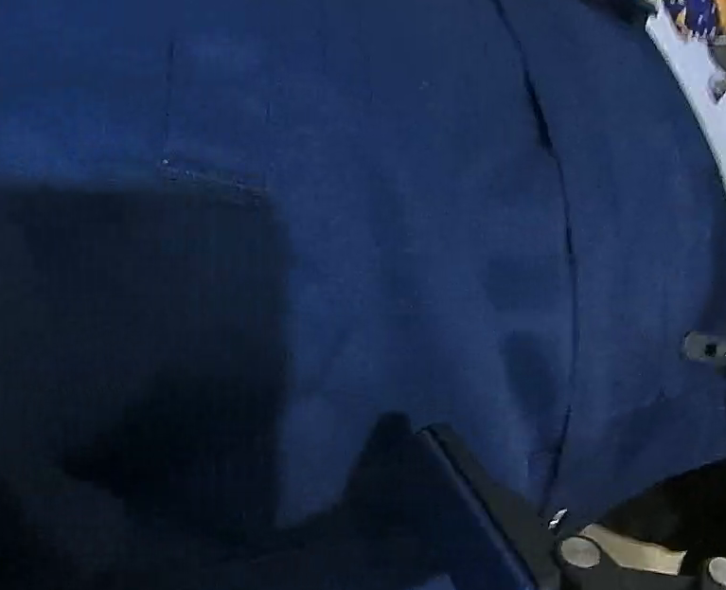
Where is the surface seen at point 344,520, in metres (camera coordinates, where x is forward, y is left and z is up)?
(0.136, 0.002, -0.054)

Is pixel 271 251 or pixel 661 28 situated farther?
pixel 661 28

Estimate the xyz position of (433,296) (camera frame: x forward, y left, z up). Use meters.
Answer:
(0.168, -0.020, -0.001)

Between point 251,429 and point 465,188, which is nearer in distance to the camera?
point 251,429

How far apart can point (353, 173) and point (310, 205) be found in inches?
0.77

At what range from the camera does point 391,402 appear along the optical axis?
15.1cm

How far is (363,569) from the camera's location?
13.4cm

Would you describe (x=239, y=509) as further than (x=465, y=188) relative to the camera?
No

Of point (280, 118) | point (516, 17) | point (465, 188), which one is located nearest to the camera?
point (280, 118)

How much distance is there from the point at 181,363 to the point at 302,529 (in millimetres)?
50

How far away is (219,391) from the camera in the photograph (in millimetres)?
118

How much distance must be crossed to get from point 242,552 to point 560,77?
0.878ft

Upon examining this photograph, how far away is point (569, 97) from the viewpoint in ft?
0.923

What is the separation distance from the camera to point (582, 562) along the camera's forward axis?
0.079 meters

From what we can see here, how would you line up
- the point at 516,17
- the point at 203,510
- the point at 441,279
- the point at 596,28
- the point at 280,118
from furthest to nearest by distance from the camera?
1. the point at 596,28
2. the point at 516,17
3. the point at 441,279
4. the point at 280,118
5. the point at 203,510

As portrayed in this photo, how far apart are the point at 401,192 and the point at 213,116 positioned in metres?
0.061

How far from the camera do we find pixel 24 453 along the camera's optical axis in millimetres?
90

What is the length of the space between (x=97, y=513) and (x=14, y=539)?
0.056 ft

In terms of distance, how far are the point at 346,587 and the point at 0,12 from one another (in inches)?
6.24

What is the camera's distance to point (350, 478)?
0.140 m

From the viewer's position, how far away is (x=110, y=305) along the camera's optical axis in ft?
0.344

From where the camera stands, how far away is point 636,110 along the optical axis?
350 millimetres

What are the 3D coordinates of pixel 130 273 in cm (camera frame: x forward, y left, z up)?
(11.0, 4.6, 0.4)
